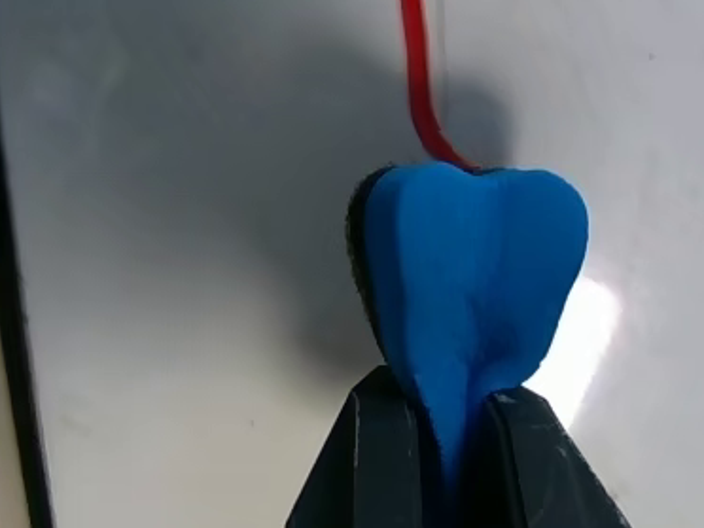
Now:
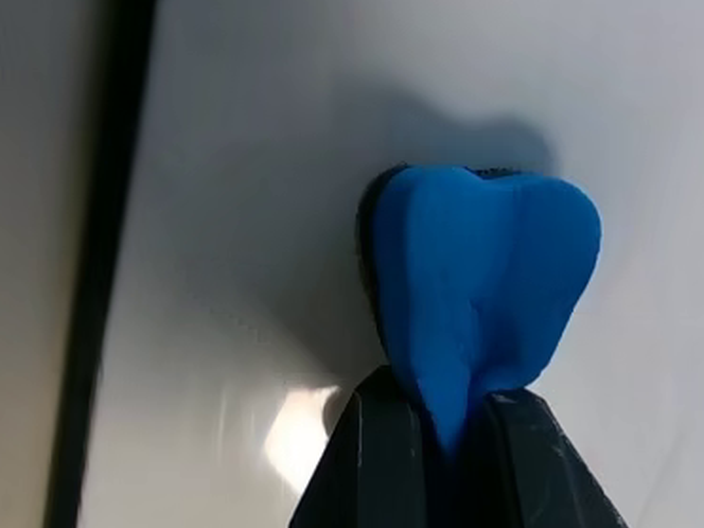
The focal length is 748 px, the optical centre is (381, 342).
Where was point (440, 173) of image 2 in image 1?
moved
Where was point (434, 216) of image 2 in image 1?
moved
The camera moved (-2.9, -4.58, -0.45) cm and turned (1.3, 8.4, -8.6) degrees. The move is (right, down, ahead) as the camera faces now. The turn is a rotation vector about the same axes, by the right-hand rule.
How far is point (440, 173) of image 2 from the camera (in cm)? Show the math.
Match in image 1: it moved, so can't triangulate
Depth by eye ≈ 10.3 cm
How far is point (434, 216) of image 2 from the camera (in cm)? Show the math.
Match in image 1: it moved, so can't triangulate
Depth by eye ≈ 10.4 cm
